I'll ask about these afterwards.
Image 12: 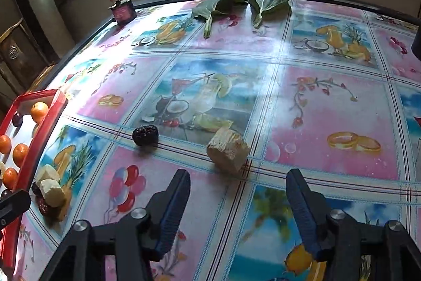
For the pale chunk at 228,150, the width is 3.0 cm.
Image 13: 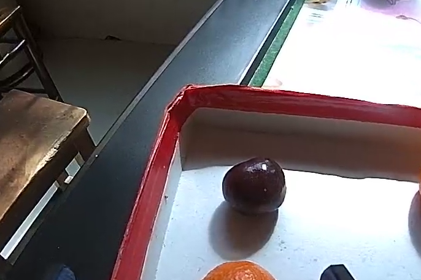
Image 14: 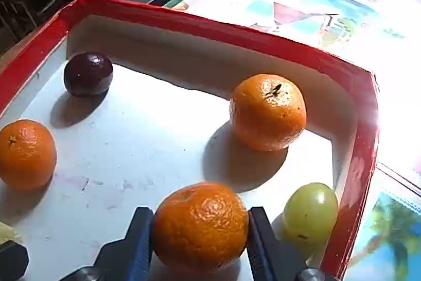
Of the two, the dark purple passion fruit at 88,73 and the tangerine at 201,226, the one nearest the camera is the tangerine.
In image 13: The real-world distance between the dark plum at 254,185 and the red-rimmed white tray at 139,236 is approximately 5.7 cm.
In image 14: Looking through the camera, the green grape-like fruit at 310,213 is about 12.1 cm away.
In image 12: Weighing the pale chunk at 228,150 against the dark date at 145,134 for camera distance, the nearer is the pale chunk.
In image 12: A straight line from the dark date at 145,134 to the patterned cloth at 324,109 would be 17.4 cm long.
